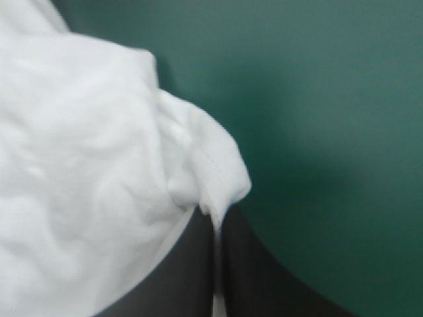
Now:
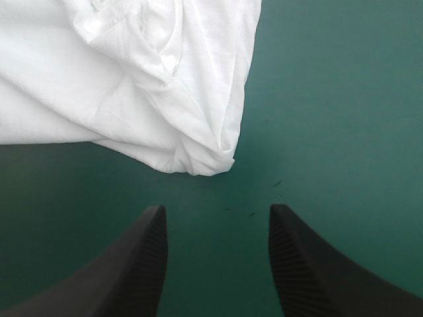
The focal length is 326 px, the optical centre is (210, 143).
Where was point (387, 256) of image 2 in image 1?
out of view
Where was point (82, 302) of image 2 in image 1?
on the gripper
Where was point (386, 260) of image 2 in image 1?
out of view
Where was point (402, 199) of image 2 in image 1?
out of view
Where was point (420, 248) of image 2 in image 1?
out of view
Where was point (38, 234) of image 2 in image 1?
out of view
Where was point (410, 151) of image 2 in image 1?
out of view
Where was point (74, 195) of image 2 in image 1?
out of view
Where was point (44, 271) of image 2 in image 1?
out of view
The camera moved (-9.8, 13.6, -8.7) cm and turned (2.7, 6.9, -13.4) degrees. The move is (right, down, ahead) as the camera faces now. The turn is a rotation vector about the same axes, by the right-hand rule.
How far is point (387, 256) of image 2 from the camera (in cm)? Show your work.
Same point in image 1: out of view, so can't triangulate
Depth by eye ≈ 26.0 cm
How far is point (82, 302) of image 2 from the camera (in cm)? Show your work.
Same point in image 1: it moves with the camera, so can't triangulate
Depth by eye ≈ 6.4 cm
